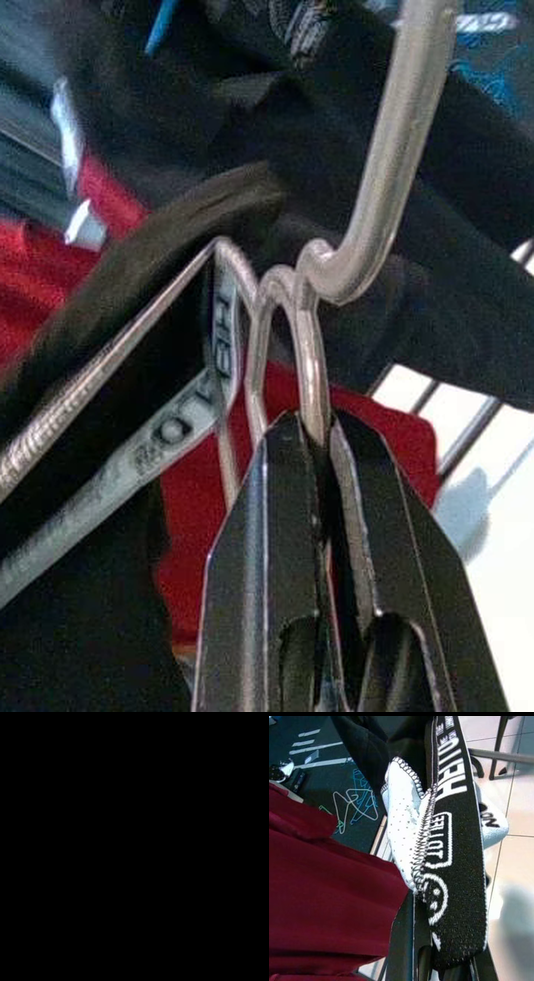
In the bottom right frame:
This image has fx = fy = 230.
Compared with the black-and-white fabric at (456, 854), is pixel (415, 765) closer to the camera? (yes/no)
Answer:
no
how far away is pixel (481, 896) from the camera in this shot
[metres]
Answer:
That's 0.066 m.
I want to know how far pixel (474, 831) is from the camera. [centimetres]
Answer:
It's 8.1 cm away.
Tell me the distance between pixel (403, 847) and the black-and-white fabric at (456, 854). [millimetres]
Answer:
Best guess: 28 mm.
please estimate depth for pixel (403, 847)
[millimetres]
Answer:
Its depth is about 98 mm.
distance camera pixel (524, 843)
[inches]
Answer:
Estimated at 34.0 in.
